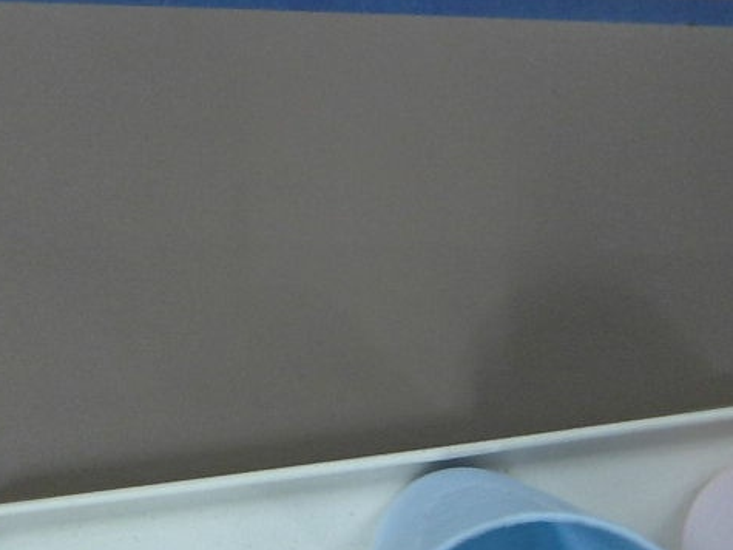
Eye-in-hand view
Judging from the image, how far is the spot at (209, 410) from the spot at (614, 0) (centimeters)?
Roughly 19 cm in a straight line.
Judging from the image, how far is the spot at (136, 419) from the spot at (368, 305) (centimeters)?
Roughly 8 cm in a straight line.
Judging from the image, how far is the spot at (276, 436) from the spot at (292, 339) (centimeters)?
Roughly 3 cm in a straight line.
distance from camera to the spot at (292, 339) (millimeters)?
The depth is 226 mm.
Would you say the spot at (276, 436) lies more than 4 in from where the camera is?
yep
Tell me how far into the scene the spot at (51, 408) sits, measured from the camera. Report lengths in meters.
That's 0.22 m.
